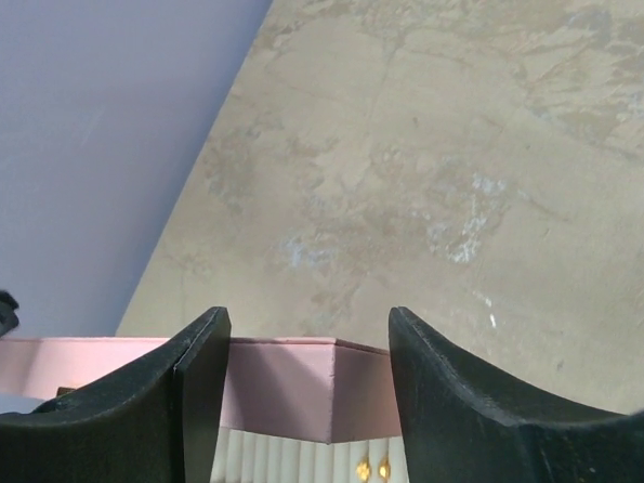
hmm, the gold stud @ column 364, row 470... left of my hand or right? Reply in plain English. -> In the photo, the gold stud @ column 364, row 470 is found to the right of the gripper.
How far does the gold stud @ column 364, row 470 lie from the point of view of this shot? Reply in plain English. -> Seen from the camera, the gold stud @ column 364, row 470 lies at a depth of 300 mm.
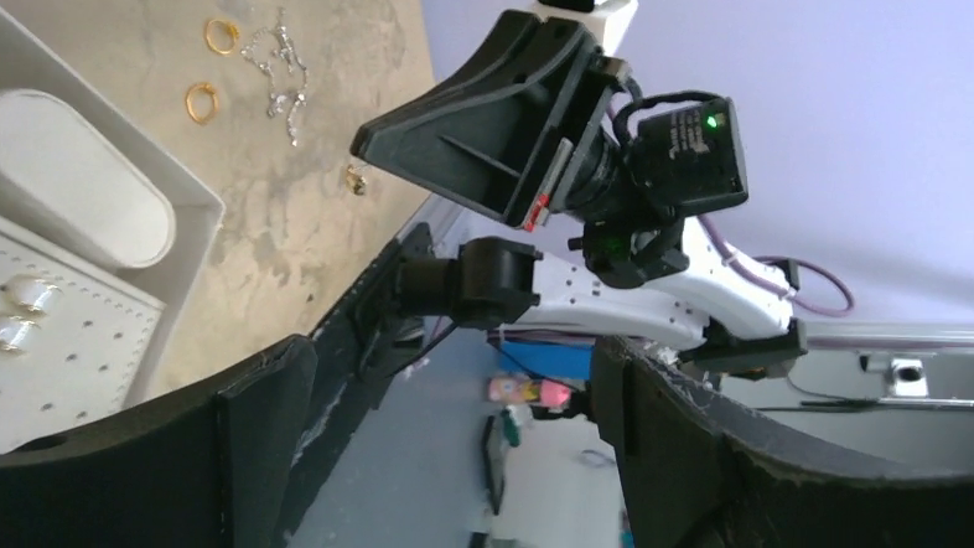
hmm, the white padded cushion @ column 40, row 169... left of my hand or right? Reply in plain English. -> In the photo, the white padded cushion @ column 40, row 169 is found to the left of the gripper.
How far does the white padded cushion @ column 40, row 169 lie from the point of view of this shot? Reply in plain English. -> Seen from the camera, the white padded cushion @ column 40, row 169 lies at a depth of 161 mm.
